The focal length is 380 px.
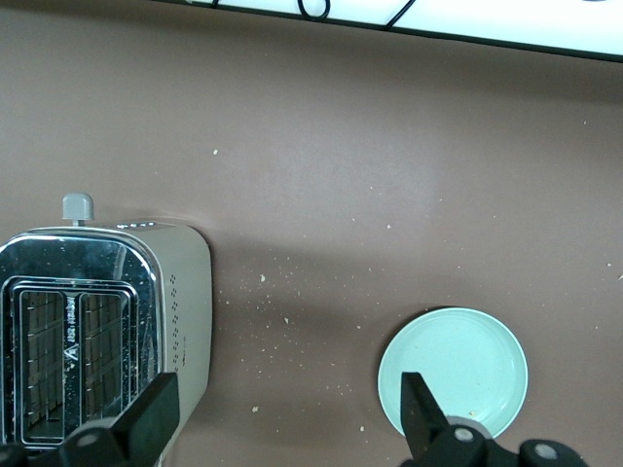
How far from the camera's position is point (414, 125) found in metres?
0.49

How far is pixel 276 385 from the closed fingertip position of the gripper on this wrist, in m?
0.39

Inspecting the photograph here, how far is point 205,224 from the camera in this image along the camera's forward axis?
50.2cm

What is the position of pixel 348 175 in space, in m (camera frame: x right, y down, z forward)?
(0.044, -0.082, 0.497)

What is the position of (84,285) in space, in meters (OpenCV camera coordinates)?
(-0.198, 0.041, 0.321)

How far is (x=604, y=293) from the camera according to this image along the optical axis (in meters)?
0.51

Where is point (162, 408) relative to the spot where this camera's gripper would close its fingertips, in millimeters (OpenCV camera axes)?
(-45, -1, -29)

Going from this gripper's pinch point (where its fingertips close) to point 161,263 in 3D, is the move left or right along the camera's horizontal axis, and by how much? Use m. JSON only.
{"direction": "left", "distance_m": 0.128}

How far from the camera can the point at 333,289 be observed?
20.04 inches

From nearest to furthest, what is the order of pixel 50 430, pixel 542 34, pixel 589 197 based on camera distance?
pixel 50 430 → pixel 542 34 → pixel 589 197

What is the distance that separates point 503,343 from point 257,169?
15.87 inches

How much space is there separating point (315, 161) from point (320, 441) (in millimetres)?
387

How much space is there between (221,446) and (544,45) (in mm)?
689

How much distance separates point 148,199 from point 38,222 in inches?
6.02

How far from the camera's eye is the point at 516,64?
0.49 metres

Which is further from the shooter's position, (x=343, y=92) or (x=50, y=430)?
(x=343, y=92)

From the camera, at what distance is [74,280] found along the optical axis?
321mm

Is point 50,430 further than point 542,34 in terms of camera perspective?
No

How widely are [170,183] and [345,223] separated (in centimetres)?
23.6

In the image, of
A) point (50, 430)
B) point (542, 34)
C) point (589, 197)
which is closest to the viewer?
point (50, 430)

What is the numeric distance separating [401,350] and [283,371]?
163 millimetres

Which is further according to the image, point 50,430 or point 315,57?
point 315,57

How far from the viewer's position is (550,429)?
1.730 ft

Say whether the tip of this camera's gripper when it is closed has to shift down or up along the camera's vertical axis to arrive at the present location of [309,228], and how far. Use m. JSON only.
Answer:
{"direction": "up", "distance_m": 0.075}

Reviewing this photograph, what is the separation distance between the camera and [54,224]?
502mm

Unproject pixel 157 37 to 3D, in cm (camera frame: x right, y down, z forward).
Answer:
(-20.3, -25.8, 48.2)

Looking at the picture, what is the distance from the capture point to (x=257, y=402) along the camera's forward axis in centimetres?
52.2
